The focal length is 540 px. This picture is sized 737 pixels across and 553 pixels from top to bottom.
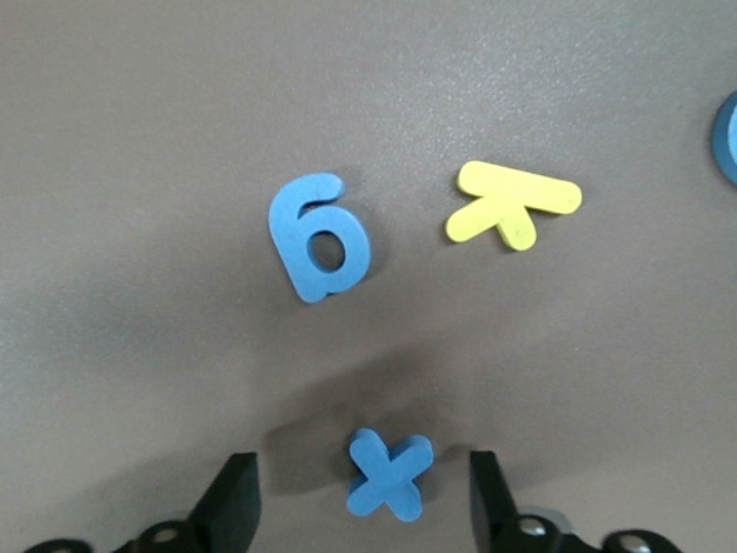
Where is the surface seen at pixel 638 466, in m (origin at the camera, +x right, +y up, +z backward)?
(0.081, -0.057, -0.155)

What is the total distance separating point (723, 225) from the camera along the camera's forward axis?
14.5cm

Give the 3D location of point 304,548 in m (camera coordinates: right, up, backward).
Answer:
(-0.020, -0.083, -0.163)

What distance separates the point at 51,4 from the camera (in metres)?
0.146

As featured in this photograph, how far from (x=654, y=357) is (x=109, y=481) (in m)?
0.166

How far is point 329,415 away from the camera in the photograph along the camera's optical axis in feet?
0.516

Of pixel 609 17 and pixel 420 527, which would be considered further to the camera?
pixel 420 527

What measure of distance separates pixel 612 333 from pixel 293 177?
0.101 meters

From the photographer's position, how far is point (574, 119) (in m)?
0.144

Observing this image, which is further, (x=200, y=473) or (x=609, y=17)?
(x=200, y=473)

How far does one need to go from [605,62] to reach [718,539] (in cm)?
14.7

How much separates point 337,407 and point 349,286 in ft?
0.124

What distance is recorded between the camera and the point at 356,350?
0.154m

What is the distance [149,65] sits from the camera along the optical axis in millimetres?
147

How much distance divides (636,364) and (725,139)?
2.61 inches

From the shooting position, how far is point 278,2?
0.470 ft

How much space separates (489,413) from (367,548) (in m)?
0.056

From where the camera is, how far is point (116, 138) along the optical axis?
150 millimetres

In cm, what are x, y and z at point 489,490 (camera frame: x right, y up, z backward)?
(3.0, -5.2, -12.9)

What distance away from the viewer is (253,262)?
152 mm
